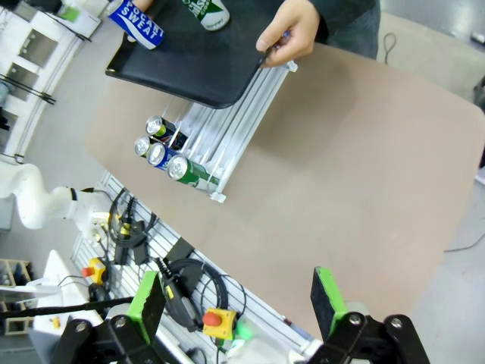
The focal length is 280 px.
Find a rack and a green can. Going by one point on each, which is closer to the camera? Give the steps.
Rack: at (220, 134), depth ≈ 67.0 cm
Green can: at (191, 174), depth ≈ 53.6 cm
Depths: 53.6 < 67.0
Closer: green can
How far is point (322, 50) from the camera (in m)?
0.601
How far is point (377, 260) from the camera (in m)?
0.470
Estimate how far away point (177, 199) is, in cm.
69.7
